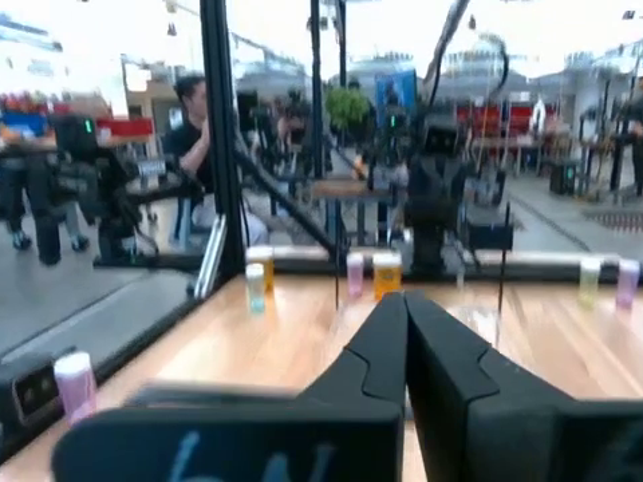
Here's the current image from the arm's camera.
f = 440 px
[request] Looking at the image, how far left or right of the fingertips is the white cap at (71,366)?
[reply] Left 27.9 cm
[request] Would a 10 cm advance of the TCP along its approach vector fall short of the white cap at (71,366)?
[reply] Yes
[request] Report the white cap at (71,366)'s offset above or below the gripper's aim line in the gripper's frame.
[reply] Down 18.7 cm
